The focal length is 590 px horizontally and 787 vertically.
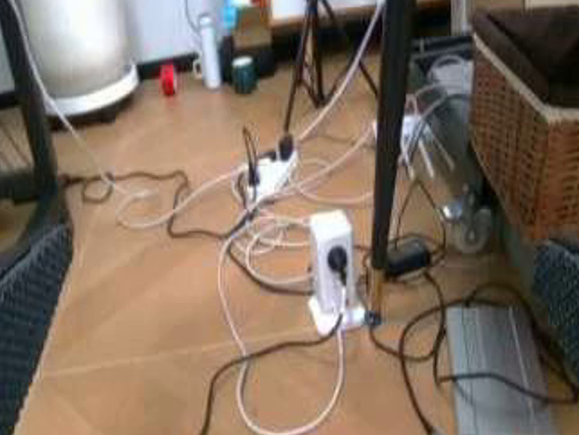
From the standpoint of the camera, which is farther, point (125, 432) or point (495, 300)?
point (495, 300)

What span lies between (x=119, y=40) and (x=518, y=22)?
1.474 metres

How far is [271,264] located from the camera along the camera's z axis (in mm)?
1322

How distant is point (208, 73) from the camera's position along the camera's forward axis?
7.558ft

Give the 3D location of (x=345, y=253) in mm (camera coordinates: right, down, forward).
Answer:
(102, 49, 1077)

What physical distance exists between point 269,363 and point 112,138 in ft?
4.016

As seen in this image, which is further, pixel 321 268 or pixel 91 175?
pixel 91 175

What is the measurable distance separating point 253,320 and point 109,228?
57.6cm

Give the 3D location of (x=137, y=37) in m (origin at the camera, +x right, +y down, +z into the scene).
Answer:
(-0.641, -0.573, 2.461)

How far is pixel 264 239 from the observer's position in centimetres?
140.7

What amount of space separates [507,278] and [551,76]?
35.0 cm

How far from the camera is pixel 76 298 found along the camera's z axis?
1319 mm

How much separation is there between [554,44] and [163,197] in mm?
1017

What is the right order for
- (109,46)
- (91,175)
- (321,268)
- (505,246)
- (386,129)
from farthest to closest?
(109,46), (91,175), (505,246), (321,268), (386,129)

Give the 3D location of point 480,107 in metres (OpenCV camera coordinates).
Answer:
(0.389, -0.168, 1.220)

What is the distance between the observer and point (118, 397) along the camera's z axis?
1052 mm

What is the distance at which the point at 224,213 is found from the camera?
5.014ft

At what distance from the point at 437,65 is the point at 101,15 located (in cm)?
117.6

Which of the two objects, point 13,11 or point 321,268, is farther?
point 13,11

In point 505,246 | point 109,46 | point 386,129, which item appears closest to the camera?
point 386,129

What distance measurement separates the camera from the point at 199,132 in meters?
1.989

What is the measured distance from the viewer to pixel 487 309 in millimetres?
1042

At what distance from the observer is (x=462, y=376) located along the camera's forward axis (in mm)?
918
